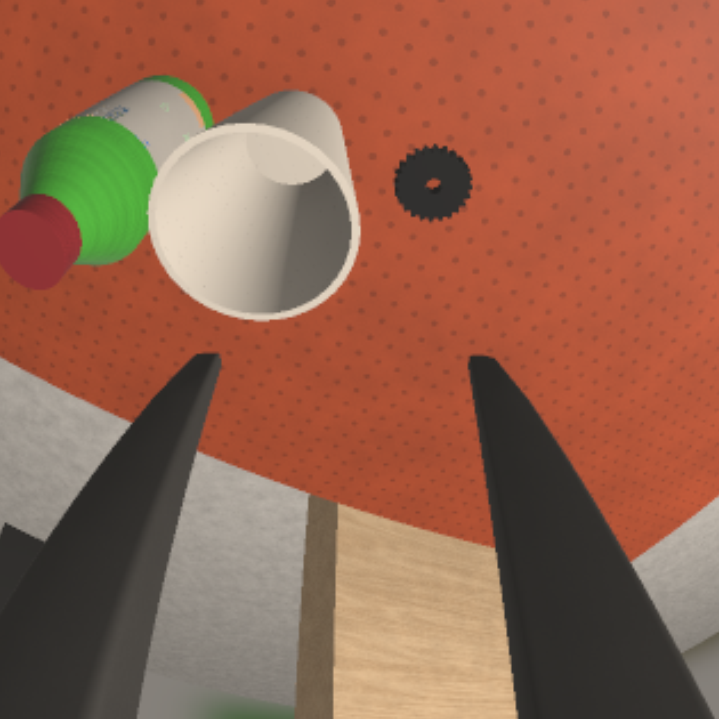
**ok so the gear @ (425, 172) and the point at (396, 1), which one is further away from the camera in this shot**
gear @ (425, 172)

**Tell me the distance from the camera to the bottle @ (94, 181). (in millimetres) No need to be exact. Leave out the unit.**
169

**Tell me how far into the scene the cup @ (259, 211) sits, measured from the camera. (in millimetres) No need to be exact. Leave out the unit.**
255

